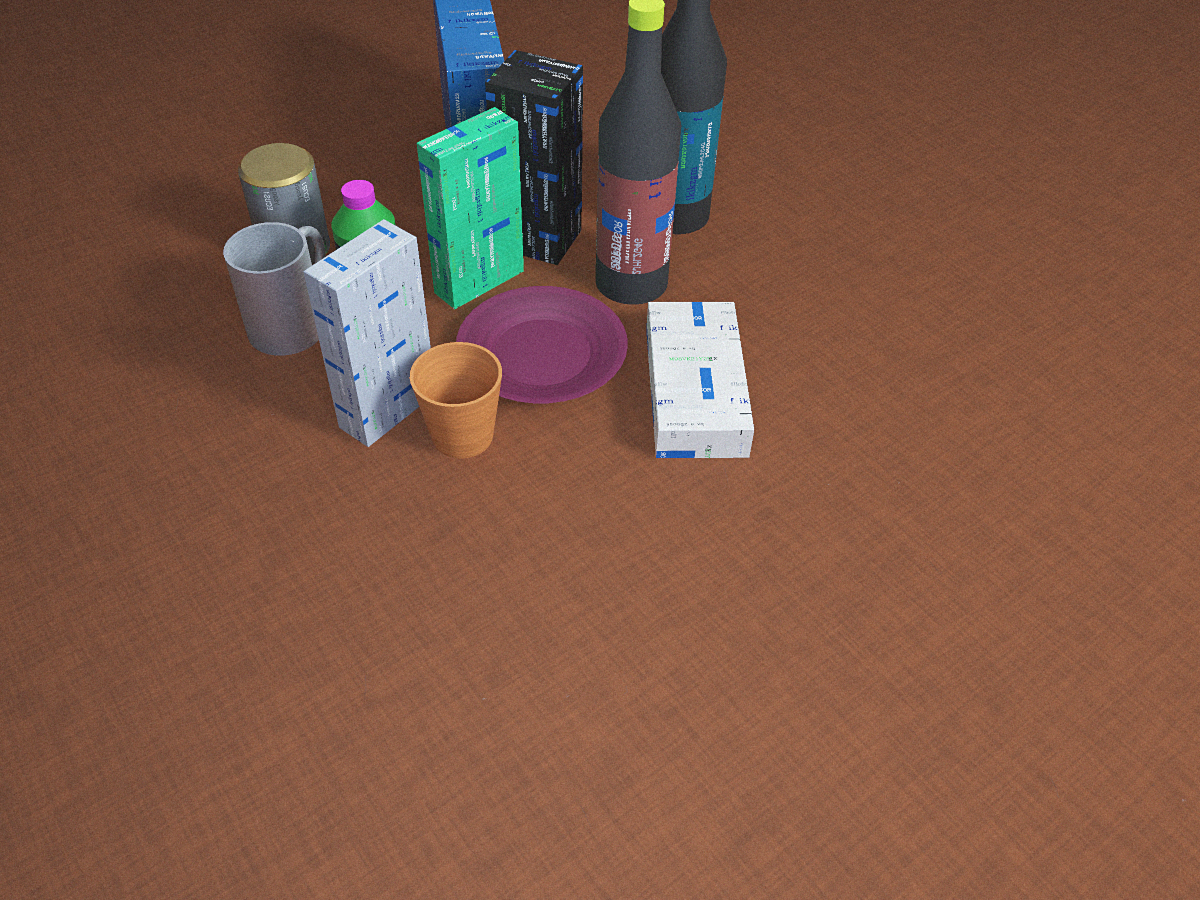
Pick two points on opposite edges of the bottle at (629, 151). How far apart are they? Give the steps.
Actual size ~ 7.4 cm
Edges: (598, 150), (678, 153)
Apparent size = sqrt((678 - 598)**2 + (153 - 150)**2) = 80 px
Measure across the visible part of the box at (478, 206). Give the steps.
Actual size ~ 9.8 cm
Edges: (425, 213), (520, 202)
Apparent size = sqrt((520 - 425)**2 + (213 - 202)**2) = 96 px
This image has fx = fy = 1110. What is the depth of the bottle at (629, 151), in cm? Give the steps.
Depth = focal length * actual size / apparent size = 1110 * 7.4 / 80 = 102.7 cm
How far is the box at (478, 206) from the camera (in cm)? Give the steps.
Depth = focal length * actual size / apparent size = 1110 * 9.8 / 96 = 113.3 cm
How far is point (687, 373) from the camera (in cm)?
101.8
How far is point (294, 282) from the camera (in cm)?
102.5
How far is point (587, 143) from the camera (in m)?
1.329
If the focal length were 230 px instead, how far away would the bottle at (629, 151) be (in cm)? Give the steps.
Depth = focal length * actual size / apparent size = 230 * 7.4 / 80 = 21.3 cm
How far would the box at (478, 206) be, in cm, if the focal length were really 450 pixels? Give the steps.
Depth = focal length * actual size / apparent size = 450 * 9.8 / 96 = 45.9 cm
